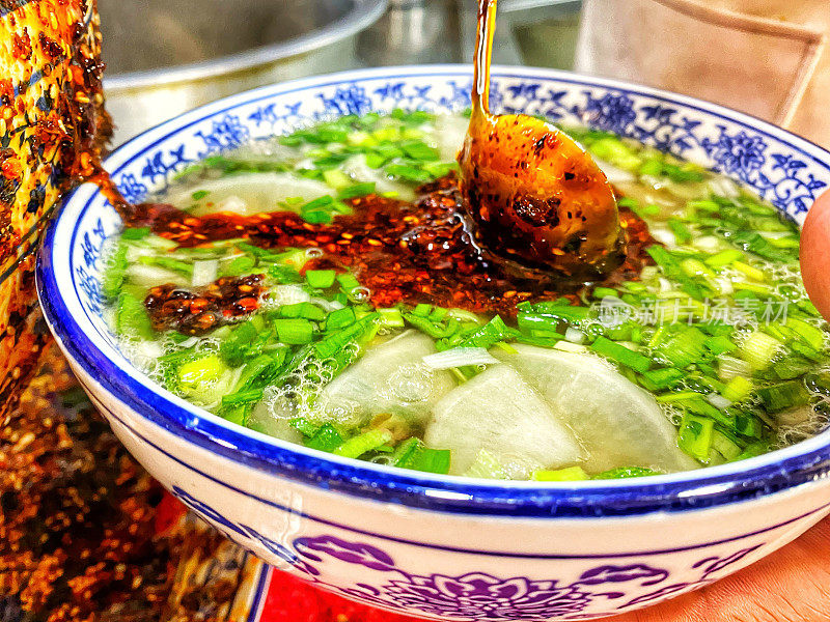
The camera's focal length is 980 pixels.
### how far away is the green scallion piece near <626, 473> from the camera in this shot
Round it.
Approximately 8 in

